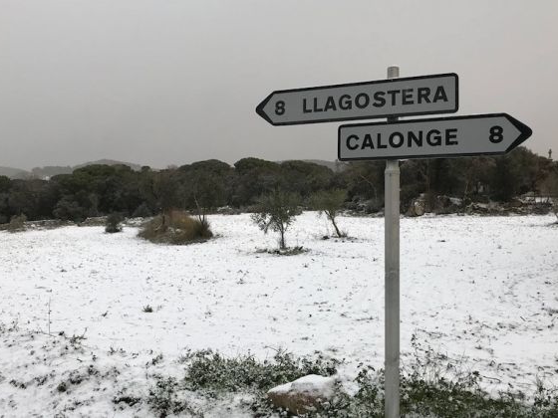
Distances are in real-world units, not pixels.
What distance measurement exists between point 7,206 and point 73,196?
27.3 ft

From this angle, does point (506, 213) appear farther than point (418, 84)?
Yes

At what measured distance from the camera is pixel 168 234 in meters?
23.4

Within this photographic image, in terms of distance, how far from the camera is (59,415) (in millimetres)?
3986

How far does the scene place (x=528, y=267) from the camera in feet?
43.5

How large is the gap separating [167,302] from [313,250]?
8.31m

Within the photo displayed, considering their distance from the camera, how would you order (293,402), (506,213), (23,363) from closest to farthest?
(293,402)
(23,363)
(506,213)

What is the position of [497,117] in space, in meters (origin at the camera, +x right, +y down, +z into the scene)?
(1.41, -0.59, 2.77)

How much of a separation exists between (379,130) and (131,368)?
3946mm

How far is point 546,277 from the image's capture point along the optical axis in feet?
39.2

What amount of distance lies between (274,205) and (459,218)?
17.3 m

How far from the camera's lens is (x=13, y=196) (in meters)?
46.6

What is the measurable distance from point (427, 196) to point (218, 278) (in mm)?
27427

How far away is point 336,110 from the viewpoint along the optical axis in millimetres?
3103

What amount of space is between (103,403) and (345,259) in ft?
38.8

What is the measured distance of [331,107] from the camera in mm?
3126

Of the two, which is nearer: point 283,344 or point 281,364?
point 281,364

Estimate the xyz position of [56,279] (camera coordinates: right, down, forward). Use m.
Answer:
(-7.29, 2.30, 13.17)

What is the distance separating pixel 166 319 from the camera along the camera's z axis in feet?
28.3

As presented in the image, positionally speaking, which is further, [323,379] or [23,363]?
[23,363]

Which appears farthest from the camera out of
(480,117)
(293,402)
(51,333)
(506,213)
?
(506,213)

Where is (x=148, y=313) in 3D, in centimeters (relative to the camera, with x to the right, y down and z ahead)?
(-291, 235, 912)

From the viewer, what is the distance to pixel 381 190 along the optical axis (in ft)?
129
